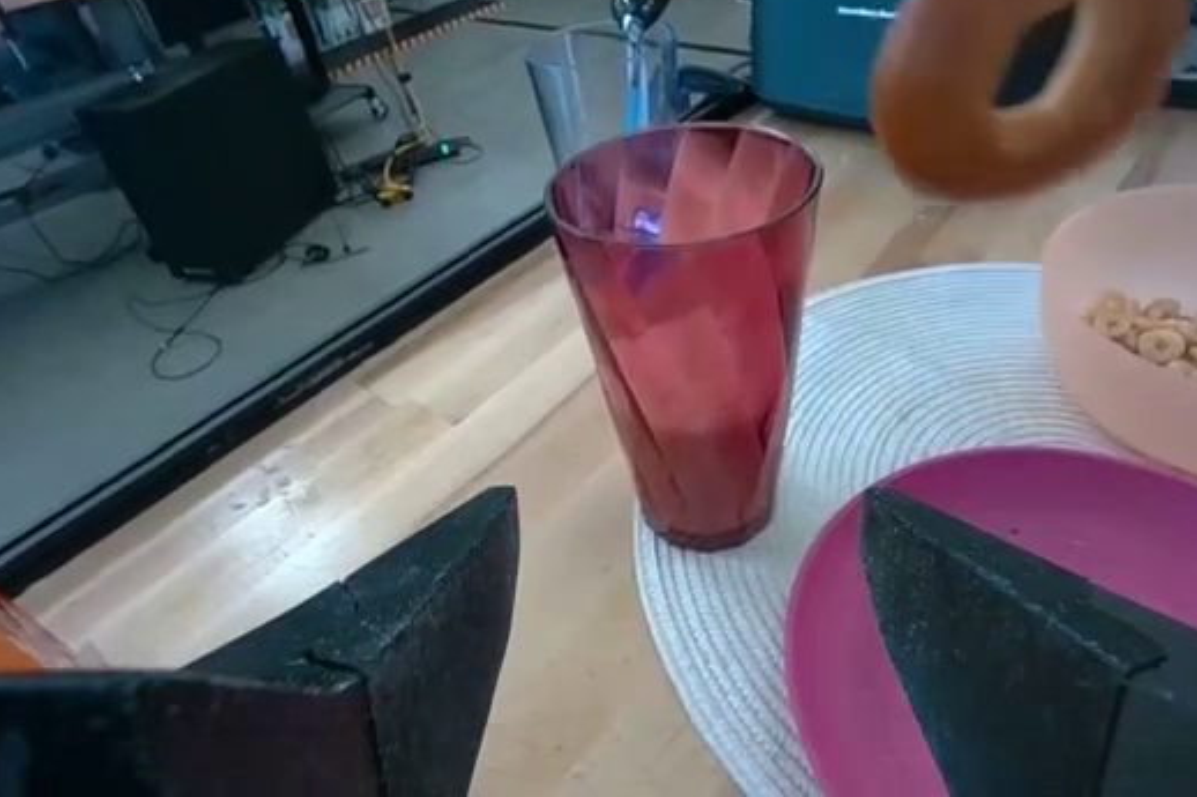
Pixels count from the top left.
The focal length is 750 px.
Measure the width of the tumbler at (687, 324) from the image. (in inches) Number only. 2.9
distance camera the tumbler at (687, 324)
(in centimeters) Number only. 23.2
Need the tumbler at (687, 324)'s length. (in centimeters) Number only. 15.0
